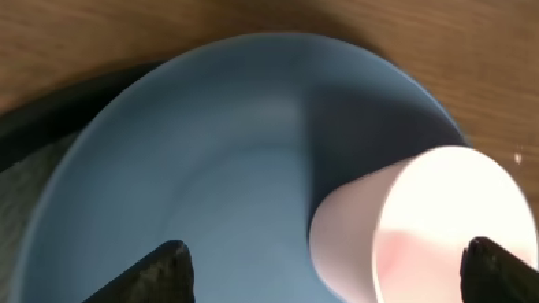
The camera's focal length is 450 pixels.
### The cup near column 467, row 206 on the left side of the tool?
no

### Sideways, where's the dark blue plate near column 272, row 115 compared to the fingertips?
0.028 m to the left

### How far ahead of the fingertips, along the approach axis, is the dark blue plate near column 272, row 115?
0.129 m

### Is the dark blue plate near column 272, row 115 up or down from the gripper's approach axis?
down

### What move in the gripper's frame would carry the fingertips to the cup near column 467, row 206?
0.057 m to the right, 0.045 m down, 0.074 m forward

